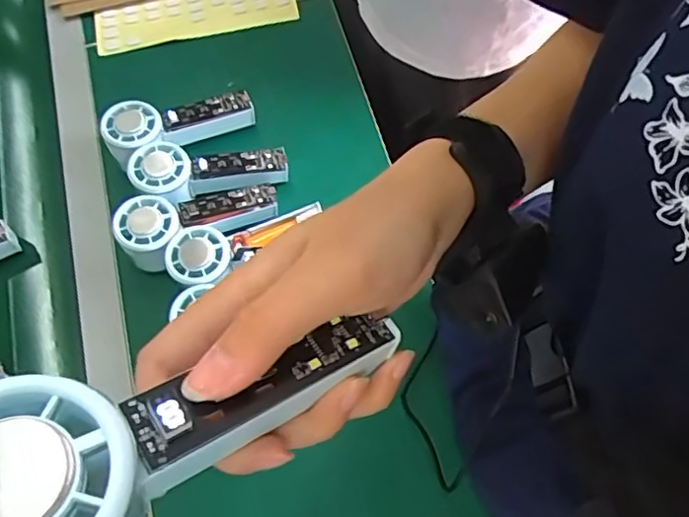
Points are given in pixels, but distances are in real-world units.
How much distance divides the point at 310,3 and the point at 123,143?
28.4 cm

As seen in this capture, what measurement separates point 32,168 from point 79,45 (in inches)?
6.44

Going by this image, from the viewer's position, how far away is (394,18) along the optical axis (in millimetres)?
594

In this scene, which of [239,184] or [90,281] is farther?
[90,281]

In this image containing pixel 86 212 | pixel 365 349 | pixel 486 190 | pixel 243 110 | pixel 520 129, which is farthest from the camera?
pixel 86 212

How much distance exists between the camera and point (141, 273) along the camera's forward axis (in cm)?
56.8

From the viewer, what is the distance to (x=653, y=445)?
0.218 metres

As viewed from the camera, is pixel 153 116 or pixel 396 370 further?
pixel 153 116

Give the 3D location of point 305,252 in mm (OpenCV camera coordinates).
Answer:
(-13, -2, 194)

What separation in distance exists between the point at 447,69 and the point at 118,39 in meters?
0.372

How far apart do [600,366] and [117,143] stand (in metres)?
0.478

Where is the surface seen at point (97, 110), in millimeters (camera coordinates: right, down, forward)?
(-284, -171, 690)

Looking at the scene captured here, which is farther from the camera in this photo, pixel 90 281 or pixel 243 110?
pixel 90 281

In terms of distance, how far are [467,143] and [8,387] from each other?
0.183 m

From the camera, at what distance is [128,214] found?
0.540 meters

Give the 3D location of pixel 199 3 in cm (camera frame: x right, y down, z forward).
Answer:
(-16.8, -29.7, 69.8)

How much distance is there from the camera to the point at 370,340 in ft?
0.688

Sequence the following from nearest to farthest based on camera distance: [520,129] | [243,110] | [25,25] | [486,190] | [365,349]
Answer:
1. [365,349]
2. [486,190]
3. [520,129]
4. [243,110]
5. [25,25]

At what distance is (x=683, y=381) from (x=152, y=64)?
65.2cm

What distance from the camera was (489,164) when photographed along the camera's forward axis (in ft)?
0.824

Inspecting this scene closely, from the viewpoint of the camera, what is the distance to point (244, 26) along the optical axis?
2.271 feet

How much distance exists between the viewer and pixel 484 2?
569 mm

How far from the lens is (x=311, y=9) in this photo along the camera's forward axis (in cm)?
70.1
